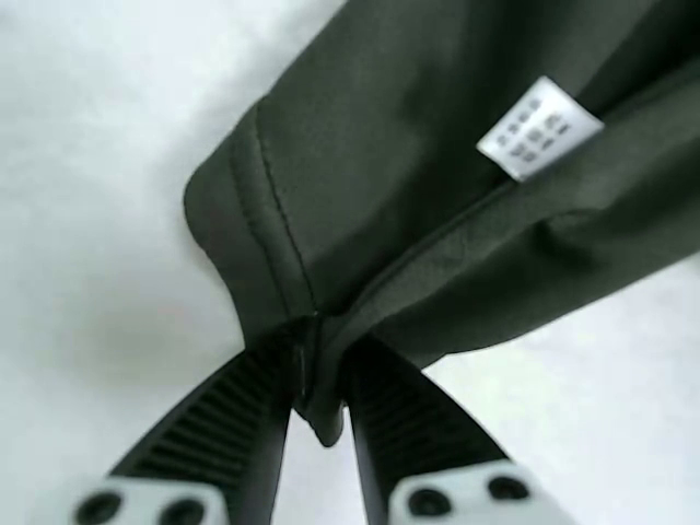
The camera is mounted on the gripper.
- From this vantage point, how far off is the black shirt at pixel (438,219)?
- 110 mm
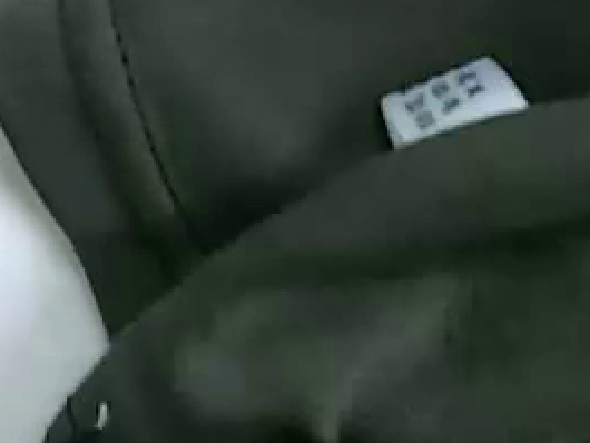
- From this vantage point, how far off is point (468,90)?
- 138 mm
